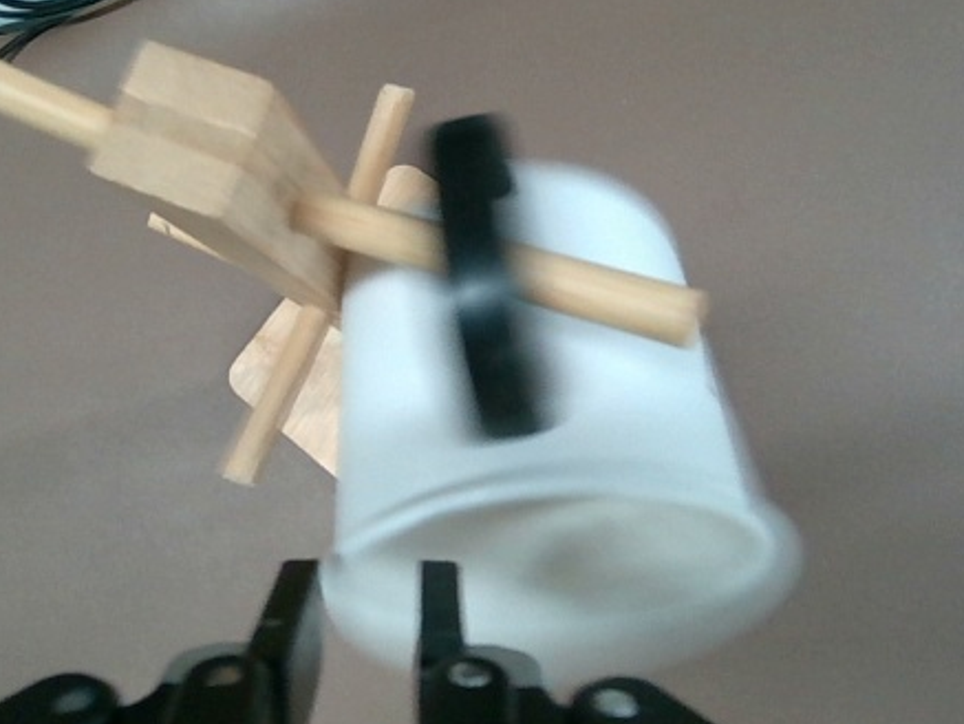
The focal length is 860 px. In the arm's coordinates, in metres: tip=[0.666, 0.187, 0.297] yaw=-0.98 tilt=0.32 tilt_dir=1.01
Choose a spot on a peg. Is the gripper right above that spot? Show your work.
Peg: pixel (590, 290)
Where the gripper would land: (379, 628)
Error right in the image ≈ 0.044 m
Error up in the image ≈ 0.060 m
Image right, in the arm's axes = (cos(yaw), sin(yaw)) = (cos(-0.98), sin(-0.98)) = (0.557, -0.830)
Image up, in the arm's axes = (-sin(yaw), cos(yaw)) = (0.830, 0.557)
Move = error right * image right + error up * image up = 0.044 * (0.557, -0.830) + 0.060 * (0.830, 0.557) = (0.074, -0.003) m
Target = tip + move = (0.666, 0.187) + (0.074, -0.003) = (0.740, 0.184) m
Distance to move = sqrt(0.074^2 + (-0.003)^2) = 0.074 m
Lined up (within 0.02 m)? 0.074 >= 0.02, so no
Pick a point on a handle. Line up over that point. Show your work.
Handle: pixel (484, 274)
Where the gripper would land: (379, 628)
Error right in the image ≈ 0.027 m
Error up in the image ≈ 0.064 m
Image right, in the arm's axes = (cos(yaw), sin(yaw)) = (cos(-0.98), sin(-0.98)) = (0.557, -0.830)
Image up, in the arm's axes = (-sin(yaw), cos(yaw)) = (0.830, 0.557)
Move = error right * image right + error up * image up = 0.027 * (0.557, -0.830) + 0.064 * (0.830, 0.557) = (0.068, 0.013) m
Target = tip + move = (0.666, 0.187) + (0.068, 0.013) = (0.734, 0.200) m
Distance to move = sqrt(0.068^2 + 0.013^2) = 0.069 m
Lined up already (within 0.02 m)? 0.069 >= 0.02, so no
